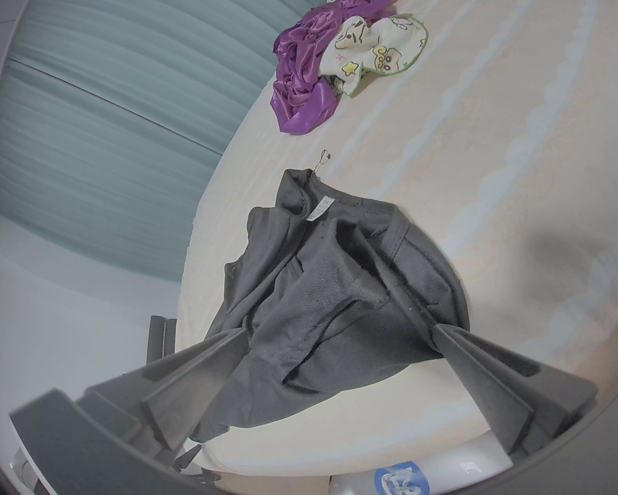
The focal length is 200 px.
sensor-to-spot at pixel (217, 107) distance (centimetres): 124.4
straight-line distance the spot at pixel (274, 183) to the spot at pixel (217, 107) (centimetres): 140.7
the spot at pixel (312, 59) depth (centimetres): 21.2
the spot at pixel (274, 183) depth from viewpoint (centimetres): 33.9
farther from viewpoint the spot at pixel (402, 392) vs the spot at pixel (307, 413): spot at pixel (307, 413)
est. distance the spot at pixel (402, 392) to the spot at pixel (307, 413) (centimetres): 9.4
